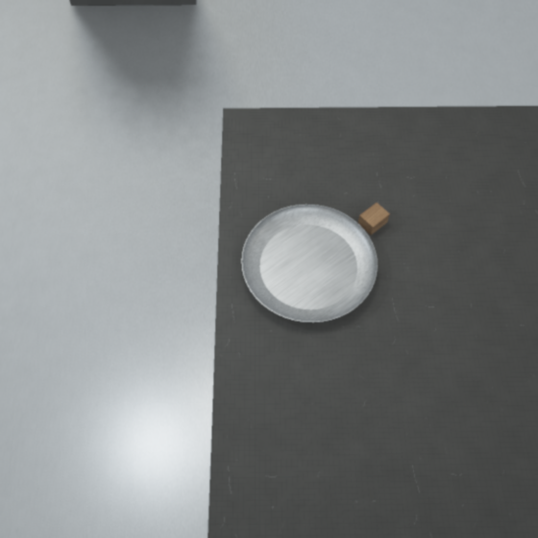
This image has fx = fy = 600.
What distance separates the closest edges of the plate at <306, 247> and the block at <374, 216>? 0.5 inches
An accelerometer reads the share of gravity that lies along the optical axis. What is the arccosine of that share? 29 deg
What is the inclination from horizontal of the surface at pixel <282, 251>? 0 deg
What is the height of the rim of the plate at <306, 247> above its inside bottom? 0.8 inches
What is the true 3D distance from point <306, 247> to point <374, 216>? 5.6 inches
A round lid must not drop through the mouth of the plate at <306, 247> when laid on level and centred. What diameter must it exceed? 9.9 inches
